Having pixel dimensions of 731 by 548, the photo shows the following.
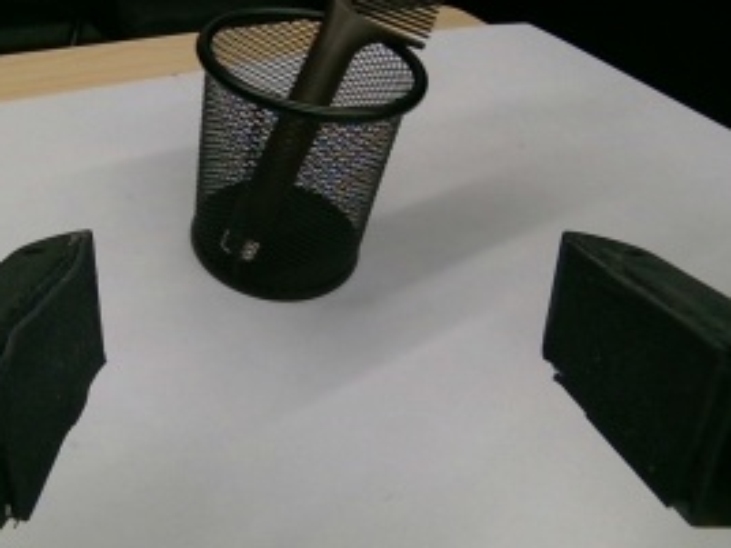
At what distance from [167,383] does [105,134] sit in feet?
0.567

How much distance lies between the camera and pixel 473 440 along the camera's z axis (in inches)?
9.46

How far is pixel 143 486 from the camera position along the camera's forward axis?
0.190 m

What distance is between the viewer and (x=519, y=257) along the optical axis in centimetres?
33.2

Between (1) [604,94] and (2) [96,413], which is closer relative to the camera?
(2) [96,413]

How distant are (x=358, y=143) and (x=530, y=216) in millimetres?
178

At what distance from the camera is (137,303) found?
243 millimetres

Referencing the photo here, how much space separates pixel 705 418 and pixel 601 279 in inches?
0.95

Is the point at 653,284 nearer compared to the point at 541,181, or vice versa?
the point at 653,284

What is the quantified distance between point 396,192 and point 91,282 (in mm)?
270

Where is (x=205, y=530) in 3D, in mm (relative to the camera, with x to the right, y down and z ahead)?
(-51, 83, 186)

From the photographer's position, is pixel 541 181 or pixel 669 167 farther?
pixel 669 167

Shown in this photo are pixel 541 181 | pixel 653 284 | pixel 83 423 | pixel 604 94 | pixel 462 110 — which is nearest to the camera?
pixel 653 284

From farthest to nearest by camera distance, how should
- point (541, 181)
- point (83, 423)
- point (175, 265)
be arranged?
point (541, 181) > point (175, 265) > point (83, 423)

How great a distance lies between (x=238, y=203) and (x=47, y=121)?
165 mm

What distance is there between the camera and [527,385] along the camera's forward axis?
0.879 feet

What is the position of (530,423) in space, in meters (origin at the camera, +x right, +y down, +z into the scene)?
(0.066, 0.061, 0.254)

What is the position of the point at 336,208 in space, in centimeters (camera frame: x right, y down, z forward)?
(-1.2, -2.6, 23.8)

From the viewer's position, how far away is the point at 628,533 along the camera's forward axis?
230 millimetres

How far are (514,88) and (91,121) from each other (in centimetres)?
32.7

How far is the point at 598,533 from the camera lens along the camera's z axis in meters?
0.226

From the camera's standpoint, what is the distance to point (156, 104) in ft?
1.160

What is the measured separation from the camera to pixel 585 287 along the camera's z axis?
98 millimetres
